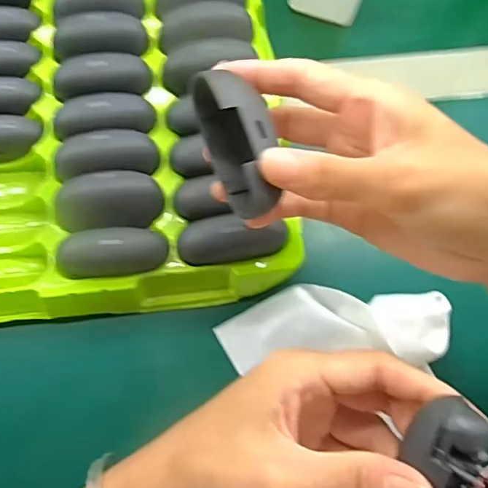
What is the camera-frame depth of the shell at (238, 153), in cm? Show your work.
Edges: (213, 69), (262, 215)
True size parallel to the image plane ≈ 7.0 cm
Size in pixels = √((262 − 213)² + (215 − 69)²) = 154 px
Focal length ≈ 500 px
Distance = focal length × true size / size in pixels = 500 × 7.0 / 154 = 22.7 cm
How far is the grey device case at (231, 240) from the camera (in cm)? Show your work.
Edges: (176, 245), (287, 231)
True size parallel to the image plane ≈ 6.9 cm
Size in pixels = √((287 − 176)² + (245 − 231)²) = 112 px
Distance = focal length × true size / size in pixels = 500 × 6.9 / 112 = 30.8 cm
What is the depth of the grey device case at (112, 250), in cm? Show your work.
Edges: (56, 255), (168, 249)
True size parallel to the image plane ≈ 6.8 cm
Size in pixels = √((168 − 56)² + (255 − 249)²) = 112 px
Distance = focal length × true size / size in pixels = 500 × 6.8 / 112 = 30.4 cm
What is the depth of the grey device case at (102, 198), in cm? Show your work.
Edges: (54, 204), (163, 197)
True size parallel to the image plane ≈ 6.8 cm
Size in pixels = √((163 − 54)² + (204 − 197)²) = 109 px
Distance = focal length × true size / size in pixels = 500 × 6.8 / 109 = 31.2 cm
